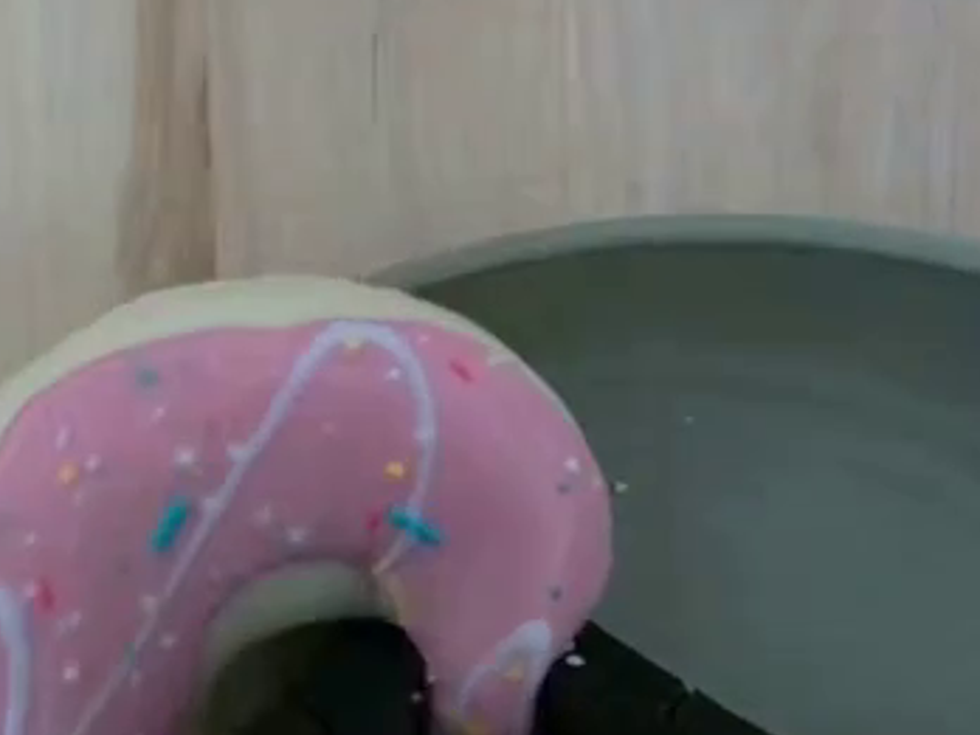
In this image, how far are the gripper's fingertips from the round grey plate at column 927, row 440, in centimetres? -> It's 5.9cm.
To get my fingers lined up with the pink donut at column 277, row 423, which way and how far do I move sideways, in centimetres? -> That's 1.8cm to the left.
